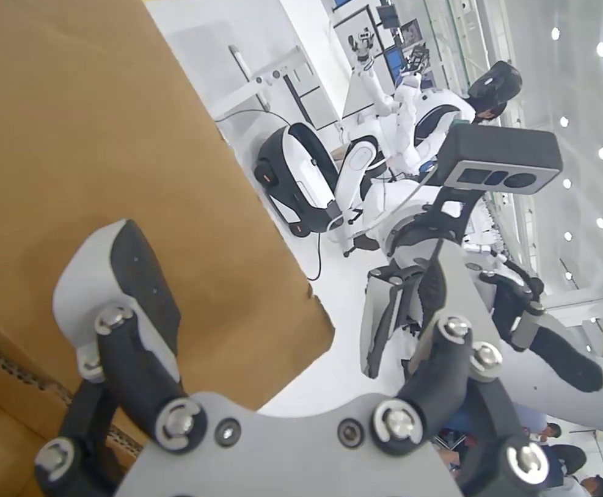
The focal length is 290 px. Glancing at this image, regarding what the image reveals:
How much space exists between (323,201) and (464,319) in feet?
5.732

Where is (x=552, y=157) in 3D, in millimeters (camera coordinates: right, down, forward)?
(152, -55, 171)

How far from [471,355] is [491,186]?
0.158m

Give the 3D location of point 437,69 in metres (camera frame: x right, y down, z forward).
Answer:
(2.728, -3.568, 5.587)

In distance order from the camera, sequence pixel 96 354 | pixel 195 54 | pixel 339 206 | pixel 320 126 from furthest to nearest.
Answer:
pixel 320 126 → pixel 339 206 → pixel 195 54 → pixel 96 354

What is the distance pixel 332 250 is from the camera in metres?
2.659

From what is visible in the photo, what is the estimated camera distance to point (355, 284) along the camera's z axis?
291.0 cm

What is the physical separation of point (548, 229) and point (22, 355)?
695.7 centimetres

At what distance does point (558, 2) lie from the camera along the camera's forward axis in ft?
11.947

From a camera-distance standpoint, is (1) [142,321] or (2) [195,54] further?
(2) [195,54]

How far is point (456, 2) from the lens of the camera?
4.848m

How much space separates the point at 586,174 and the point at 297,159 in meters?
5.189

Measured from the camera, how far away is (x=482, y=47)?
200.45 inches

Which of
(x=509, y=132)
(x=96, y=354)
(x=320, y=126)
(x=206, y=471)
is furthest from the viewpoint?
(x=320, y=126)

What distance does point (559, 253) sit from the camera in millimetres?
5461

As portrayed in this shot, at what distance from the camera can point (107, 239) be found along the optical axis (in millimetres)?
89

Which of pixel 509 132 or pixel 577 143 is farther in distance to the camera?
pixel 577 143

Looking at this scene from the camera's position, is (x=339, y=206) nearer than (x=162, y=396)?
No

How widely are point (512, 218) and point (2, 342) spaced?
6.817 m

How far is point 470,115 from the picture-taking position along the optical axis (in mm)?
1375

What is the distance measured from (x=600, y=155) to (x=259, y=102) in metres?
5.022

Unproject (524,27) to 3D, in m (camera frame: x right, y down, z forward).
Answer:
(3.516, -3.464, 4.167)

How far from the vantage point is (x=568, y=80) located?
403.7 cm
